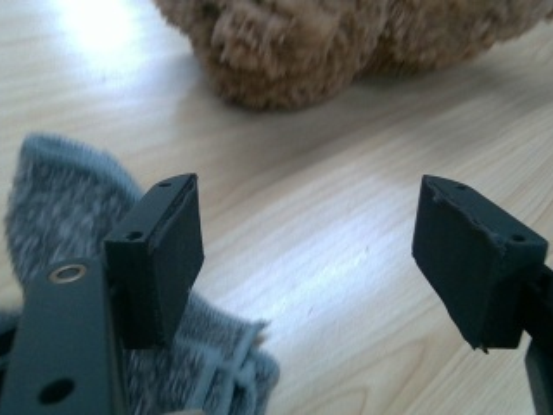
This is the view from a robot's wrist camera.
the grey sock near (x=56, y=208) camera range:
5.4 in
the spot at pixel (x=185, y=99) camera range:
10.6 in
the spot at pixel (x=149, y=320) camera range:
3.0 in
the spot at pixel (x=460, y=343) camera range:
7.1 in
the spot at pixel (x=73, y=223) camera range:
5.4 in
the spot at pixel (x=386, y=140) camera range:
10.4 in
